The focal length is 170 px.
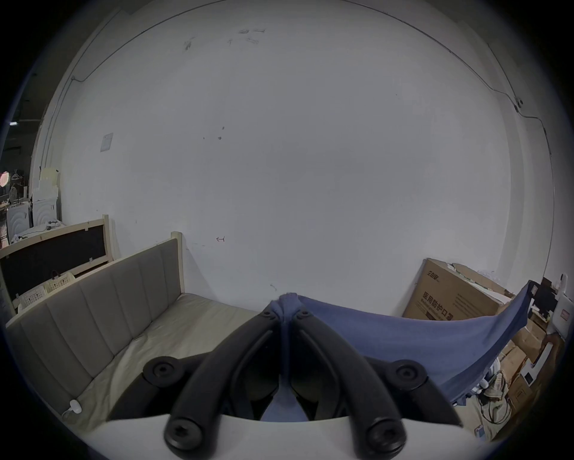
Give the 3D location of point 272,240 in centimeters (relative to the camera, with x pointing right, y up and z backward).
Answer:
(-7.9, -5.4, -89.9)

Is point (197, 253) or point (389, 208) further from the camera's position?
point (197, 253)

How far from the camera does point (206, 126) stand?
0.784 metres

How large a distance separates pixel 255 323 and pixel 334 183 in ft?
2.731

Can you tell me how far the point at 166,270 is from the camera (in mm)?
780

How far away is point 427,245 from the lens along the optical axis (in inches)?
33.50

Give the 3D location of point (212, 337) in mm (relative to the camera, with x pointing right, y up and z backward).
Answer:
(-351, -501, -645)

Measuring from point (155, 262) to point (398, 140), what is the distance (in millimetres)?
1458

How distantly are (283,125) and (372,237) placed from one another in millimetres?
768

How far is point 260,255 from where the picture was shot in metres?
0.919

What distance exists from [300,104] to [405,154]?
2.108 ft

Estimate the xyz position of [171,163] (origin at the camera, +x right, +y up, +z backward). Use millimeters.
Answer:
(-710, 415, -834)

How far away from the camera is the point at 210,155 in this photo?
820mm

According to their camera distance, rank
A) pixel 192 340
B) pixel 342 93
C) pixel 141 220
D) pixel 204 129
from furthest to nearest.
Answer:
1. pixel 141 220
2. pixel 204 129
3. pixel 342 93
4. pixel 192 340

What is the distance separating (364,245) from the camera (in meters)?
0.875

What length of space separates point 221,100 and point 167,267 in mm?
1010

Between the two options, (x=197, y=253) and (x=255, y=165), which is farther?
(x=197, y=253)

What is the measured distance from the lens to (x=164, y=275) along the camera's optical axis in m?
0.762

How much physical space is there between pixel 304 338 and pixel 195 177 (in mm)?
1002

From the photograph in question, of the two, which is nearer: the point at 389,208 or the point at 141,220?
the point at 389,208

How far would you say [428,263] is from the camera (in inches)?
30.93

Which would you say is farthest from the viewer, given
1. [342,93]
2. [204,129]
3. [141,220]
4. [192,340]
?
[141,220]

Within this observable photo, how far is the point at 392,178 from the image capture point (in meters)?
0.787
